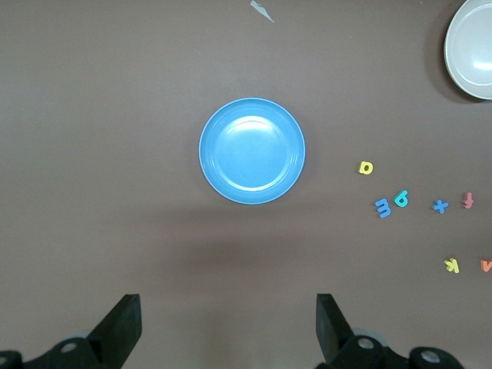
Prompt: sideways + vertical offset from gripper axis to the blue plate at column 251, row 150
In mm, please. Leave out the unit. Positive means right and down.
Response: 16, -98

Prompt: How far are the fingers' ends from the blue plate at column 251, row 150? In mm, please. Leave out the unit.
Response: 428

